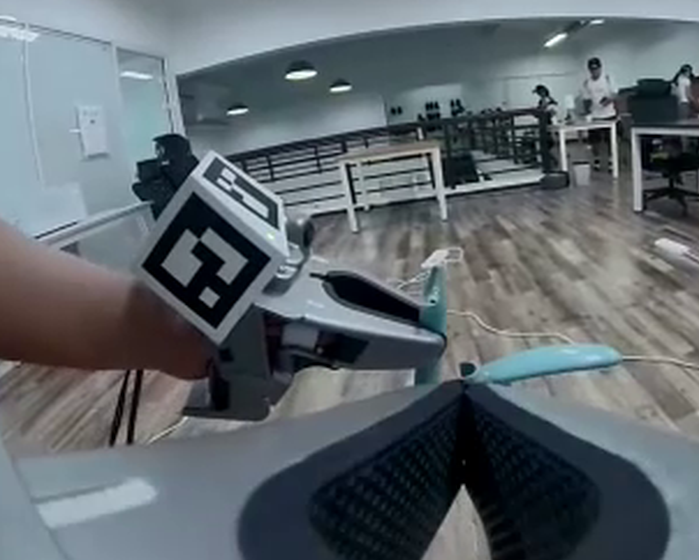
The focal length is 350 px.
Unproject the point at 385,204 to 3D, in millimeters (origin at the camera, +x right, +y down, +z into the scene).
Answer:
(412, -906, 4207)

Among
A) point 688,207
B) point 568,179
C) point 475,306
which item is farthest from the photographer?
point 568,179

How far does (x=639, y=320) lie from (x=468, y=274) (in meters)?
1.008

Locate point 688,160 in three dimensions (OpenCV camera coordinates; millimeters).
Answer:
(2481, -838, 1697)

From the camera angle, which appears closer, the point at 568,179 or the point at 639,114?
the point at 639,114

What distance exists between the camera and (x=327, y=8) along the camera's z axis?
131.85 inches

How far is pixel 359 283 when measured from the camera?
26.4cm

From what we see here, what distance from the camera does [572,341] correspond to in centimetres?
120.0

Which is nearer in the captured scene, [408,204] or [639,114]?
[639,114]

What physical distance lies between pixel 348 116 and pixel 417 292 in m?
3.736

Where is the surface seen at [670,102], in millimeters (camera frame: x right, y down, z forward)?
(2555, -1427, 1822)

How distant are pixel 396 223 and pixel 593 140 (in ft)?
10.799

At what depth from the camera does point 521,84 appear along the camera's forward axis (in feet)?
13.868

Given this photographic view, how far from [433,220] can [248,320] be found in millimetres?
3105

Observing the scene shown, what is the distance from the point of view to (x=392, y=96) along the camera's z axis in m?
4.549

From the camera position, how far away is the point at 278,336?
21.6 cm

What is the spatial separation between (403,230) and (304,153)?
7.453ft

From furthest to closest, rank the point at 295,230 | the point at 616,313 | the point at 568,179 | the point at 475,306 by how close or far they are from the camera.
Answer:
the point at 568,179 > the point at 475,306 > the point at 616,313 > the point at 295,230

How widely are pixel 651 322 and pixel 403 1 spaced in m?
3.983

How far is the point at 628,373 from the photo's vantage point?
93.8cm

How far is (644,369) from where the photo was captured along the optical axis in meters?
0.921

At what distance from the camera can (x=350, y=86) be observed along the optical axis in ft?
14.987

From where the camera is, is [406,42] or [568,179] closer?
[568,179]
